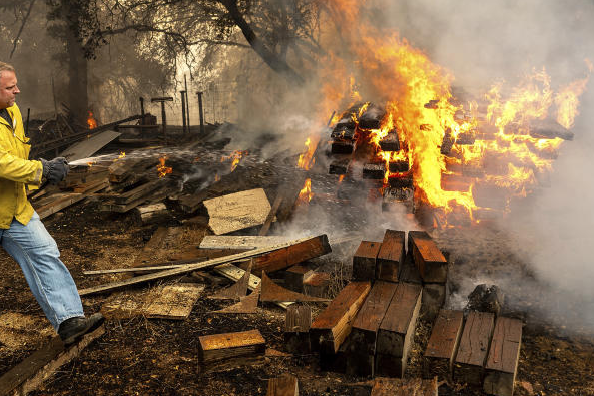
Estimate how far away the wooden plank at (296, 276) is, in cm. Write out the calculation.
Edge pixels: (284, 271), (312, 271)
True span ≈ 27.3 cm
Span in pixels = 312 - 284 = 28 px
Focal length ≈ 570 px
Depth = focal length × true span / span in pixels = 570 × 27.3 / 28 = 555.8 cm
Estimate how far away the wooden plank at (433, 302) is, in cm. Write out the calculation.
Edge pixels: (434, 283), (431, 322)
True span ≈ 32.9 cm
Span in pixels = √((434 - 431)² + (322 - 283)²) = 39 px
Depth = focal length × true span / span in pixels = 570 × 32.9 / 39 = 480.8 cm
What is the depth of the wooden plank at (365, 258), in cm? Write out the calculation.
Edge pixels: (367, 240), (362, 281)
True span ≈ 33.8 cm
Span in pixels = √((367 - 362)² + (281 - 240)²) = 41 px
Depth = focal length × true span / span in pixels = 570 × 33.8 / 41 = 469.9 cm
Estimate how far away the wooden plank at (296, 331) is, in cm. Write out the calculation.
Edge pixels: (300, 304), (296, 354)
True span ≈ 36.9 cm
Span in pixels = √((300 - 296)² + (354 - 304)²) = 50 px
Depth = focal length × true span / span in pixels = 570 × 36.9 / 50 = 420.7 cm
